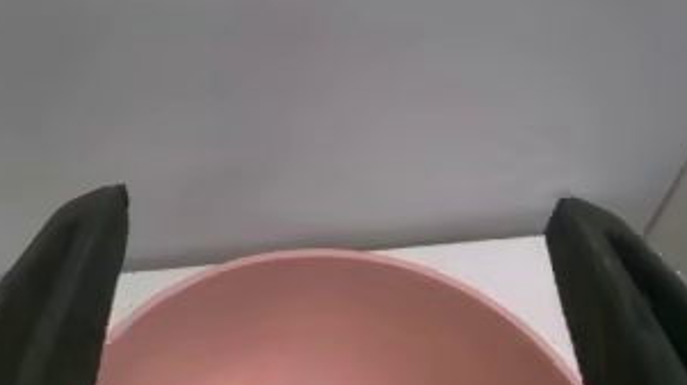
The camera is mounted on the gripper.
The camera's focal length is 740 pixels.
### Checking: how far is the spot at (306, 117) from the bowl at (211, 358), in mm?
93

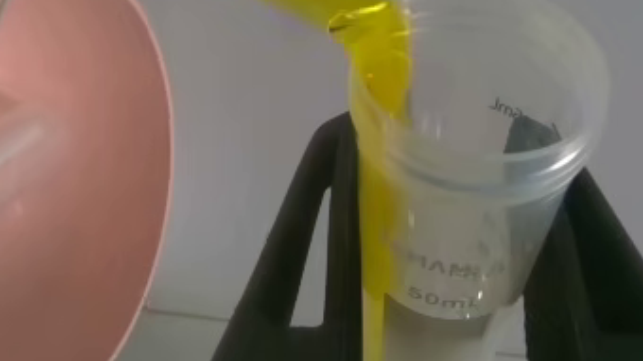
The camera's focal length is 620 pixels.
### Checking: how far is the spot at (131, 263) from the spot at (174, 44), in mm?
117

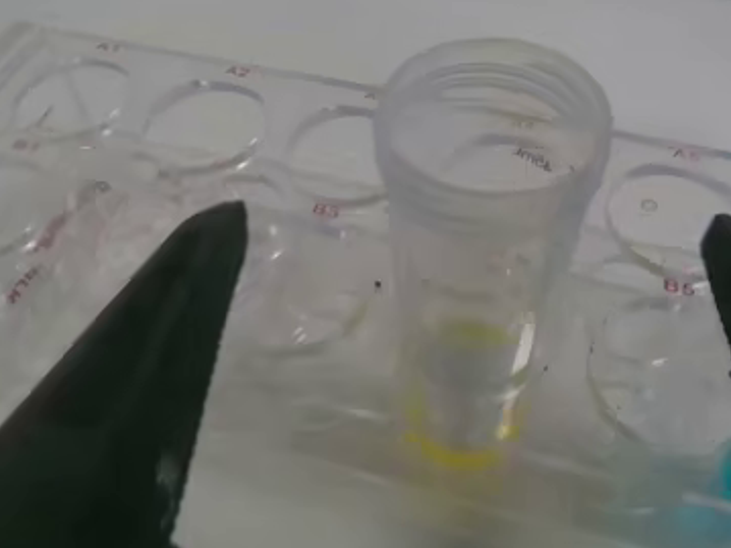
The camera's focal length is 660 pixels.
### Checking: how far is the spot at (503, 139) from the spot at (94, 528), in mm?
215

